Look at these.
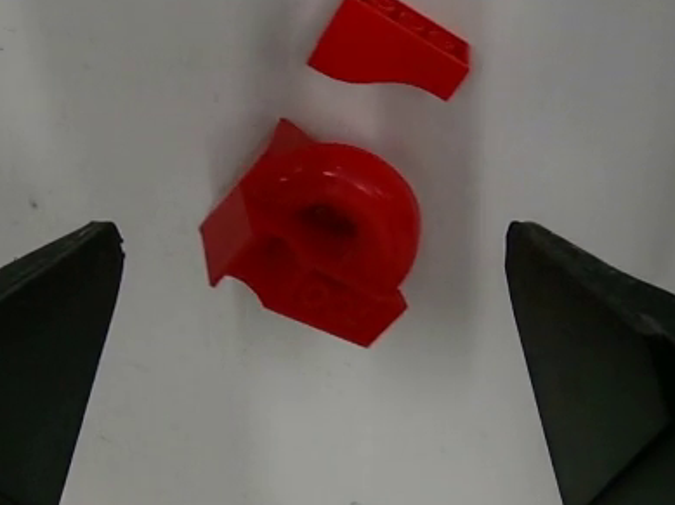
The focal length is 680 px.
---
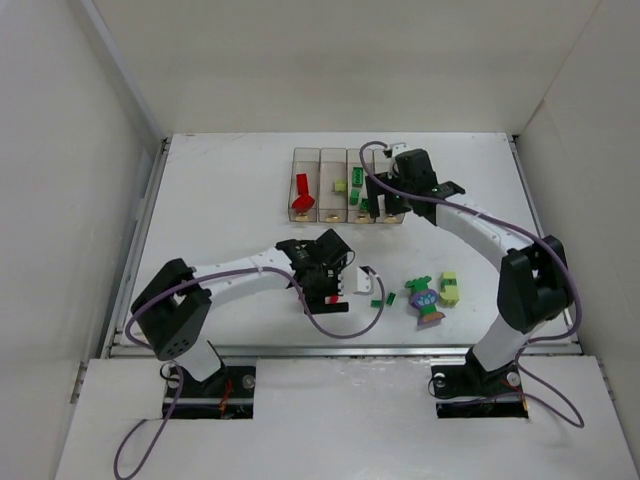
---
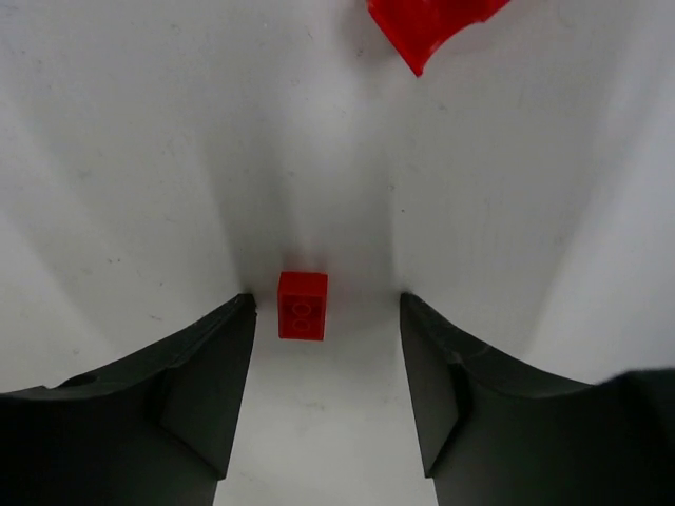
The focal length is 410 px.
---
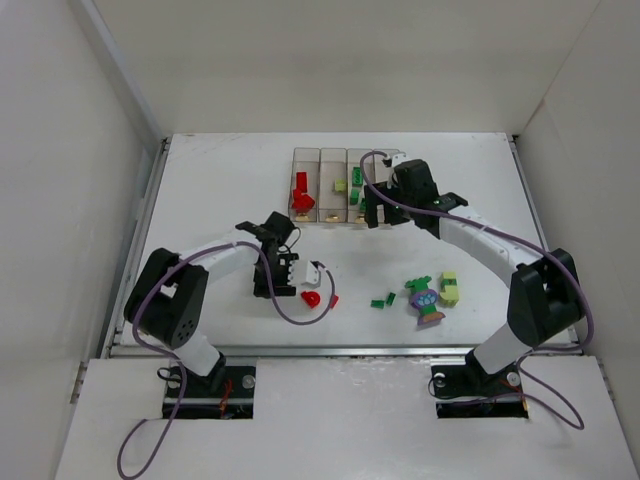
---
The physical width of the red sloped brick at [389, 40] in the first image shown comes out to 1.9cm.
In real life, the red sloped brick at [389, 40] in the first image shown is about 3.1cm long.
